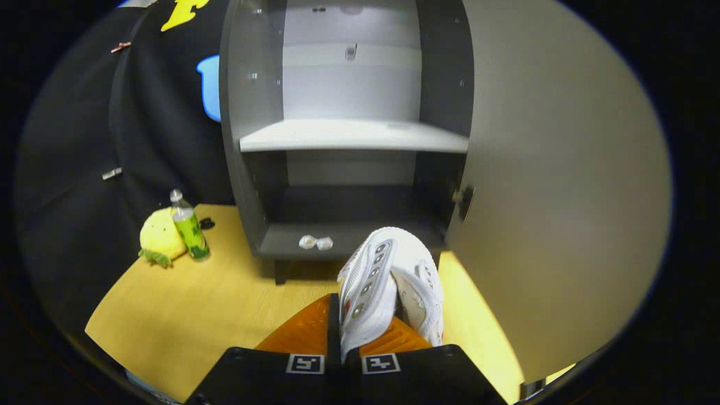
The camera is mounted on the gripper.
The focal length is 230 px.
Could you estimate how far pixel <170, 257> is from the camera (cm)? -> Somewhere near 36cm.
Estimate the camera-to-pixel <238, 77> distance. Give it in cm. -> It's about 23cm away.
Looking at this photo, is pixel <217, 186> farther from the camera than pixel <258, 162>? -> yes
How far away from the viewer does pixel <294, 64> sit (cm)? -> It's about 44cm away.
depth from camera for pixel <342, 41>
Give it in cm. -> The camera is 42cm from pixel <342, 41>.
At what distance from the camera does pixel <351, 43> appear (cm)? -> Roughly 42cm from the viewpoint.
